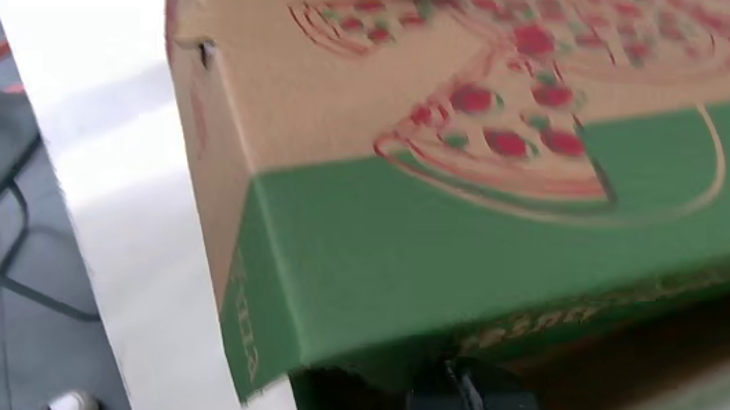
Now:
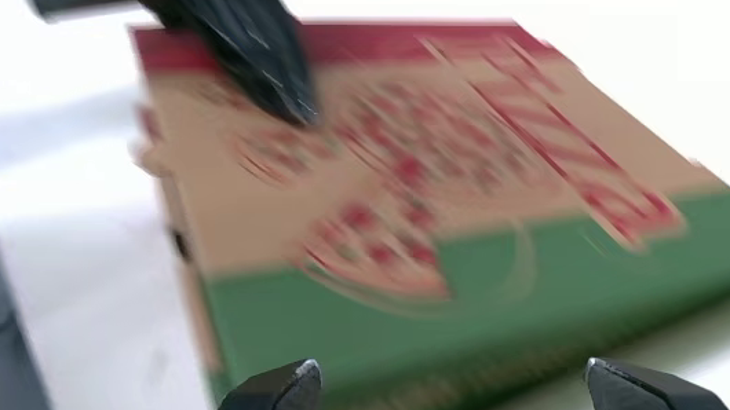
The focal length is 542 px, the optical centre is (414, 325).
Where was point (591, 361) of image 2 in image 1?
on the gripper
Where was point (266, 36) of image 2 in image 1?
out of view
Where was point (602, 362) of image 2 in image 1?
on the gripper
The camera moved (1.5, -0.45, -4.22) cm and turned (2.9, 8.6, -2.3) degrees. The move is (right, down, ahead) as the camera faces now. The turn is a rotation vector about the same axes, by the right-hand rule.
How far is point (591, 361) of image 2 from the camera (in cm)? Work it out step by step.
In image 1: it moves with the camera, so can't triangulate
Depth by eye: about 11.1 cm
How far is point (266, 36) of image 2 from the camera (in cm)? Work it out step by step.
In image 1: out of view, so can't triangulate
Depth by eye: about 19.4 cm
